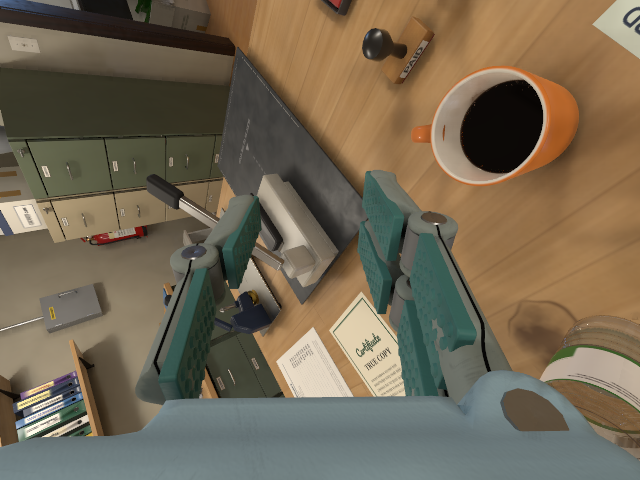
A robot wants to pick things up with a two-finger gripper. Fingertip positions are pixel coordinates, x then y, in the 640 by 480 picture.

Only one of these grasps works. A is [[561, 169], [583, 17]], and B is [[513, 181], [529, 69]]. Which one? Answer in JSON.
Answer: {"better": "B", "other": "slips"}

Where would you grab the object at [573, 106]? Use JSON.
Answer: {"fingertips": [[508, 181], [529, 69]]}

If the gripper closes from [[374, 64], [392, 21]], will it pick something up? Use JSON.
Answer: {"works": true}

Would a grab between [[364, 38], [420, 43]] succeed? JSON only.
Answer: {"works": true}

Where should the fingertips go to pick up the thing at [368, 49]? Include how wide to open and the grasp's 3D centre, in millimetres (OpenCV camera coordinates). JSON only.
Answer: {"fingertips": [[377, 65], [401, 27]], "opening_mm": 40, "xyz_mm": [71, -199, 302]}

